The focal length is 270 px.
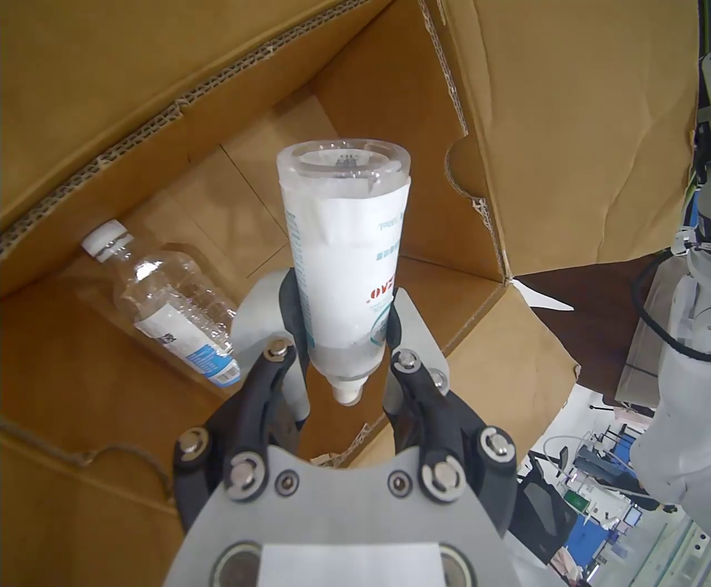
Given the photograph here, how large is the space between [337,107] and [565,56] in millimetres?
182

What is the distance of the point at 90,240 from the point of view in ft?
0.575

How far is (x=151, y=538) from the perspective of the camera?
127mm

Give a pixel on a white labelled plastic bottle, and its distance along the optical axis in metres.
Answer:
(344, 234), 0.082 metres

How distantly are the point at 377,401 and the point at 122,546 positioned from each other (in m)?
0.180

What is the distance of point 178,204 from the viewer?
0.763 feet

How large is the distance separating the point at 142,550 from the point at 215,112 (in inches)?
8.91

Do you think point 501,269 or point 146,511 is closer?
point 146,511

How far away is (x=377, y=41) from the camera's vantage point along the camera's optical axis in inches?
6.60

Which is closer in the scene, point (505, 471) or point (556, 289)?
point (505, 471)

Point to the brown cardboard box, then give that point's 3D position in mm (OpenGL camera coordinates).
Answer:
(139, 73), at (-68, 74, -80)

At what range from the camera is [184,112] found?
0.104 meters

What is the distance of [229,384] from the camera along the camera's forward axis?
24.0cm

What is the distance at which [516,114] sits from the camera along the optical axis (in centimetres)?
16.0

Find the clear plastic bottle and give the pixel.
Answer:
(173, 312)

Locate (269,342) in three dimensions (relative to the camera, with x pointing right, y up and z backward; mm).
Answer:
(-27, -17, -96)

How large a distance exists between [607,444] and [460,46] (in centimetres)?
539.5

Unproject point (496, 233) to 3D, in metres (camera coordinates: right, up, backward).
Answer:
(0.126, 0.052, -0.218)

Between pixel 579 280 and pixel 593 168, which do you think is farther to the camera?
pixel 579 280

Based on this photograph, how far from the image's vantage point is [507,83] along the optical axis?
151 millimetres
